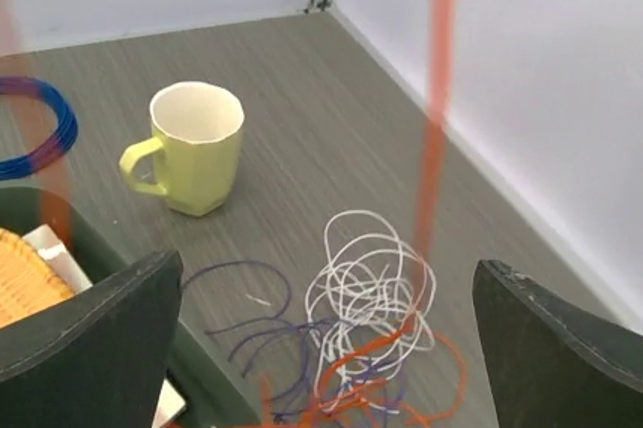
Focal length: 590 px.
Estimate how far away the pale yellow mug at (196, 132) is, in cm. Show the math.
Real size ≈ 11.4 cm
Opposite edges: (164, 197), (218, 88)
Apparent size = √((218 - 164)² + (197 - 88)²) = 122 px
Depth = focal length · real size / apparent size = 590 · 11.4 / 122 = 55.1 cm
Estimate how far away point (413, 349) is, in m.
0.532
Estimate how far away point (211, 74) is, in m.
0.743
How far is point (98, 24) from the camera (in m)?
0.794
